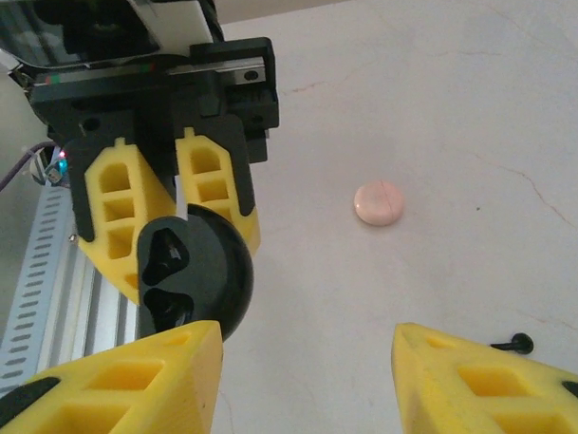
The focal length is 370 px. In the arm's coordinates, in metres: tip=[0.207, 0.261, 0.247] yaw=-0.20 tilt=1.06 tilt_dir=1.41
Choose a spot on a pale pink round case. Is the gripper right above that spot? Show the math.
Pale pink round case: pixel (380, 204)
Where the gripper would land: (325, 416)
Error right in the picture ~ 0.059 m
Error up in the picture ~ 0.183 m
Picture right, in the arm's axes = (cos(yaw), sin(yaw)) = (cos(-0.20), sin(-0.20)) = (0.980, -0.199)
Picture up, in the arm's axes = (-sin(yaw), cos(yaw)) = (0.199, 0.980)
Move = error right * picture right + error up * picture up = 0.059 * (0.980, -0.199) + 0.183 * (0.199, 0.980) = (0.094, 0.168) m
Goal = tip + move = (0.207, 0.261) + (0.094, 0.168) = (0.301, 0.429) m
Length of the move = sqrt(0.094**2 + 0.168**2) = 0.193 m
Lined up (within 0.02 m)? 0.193 >= 0.02, so no
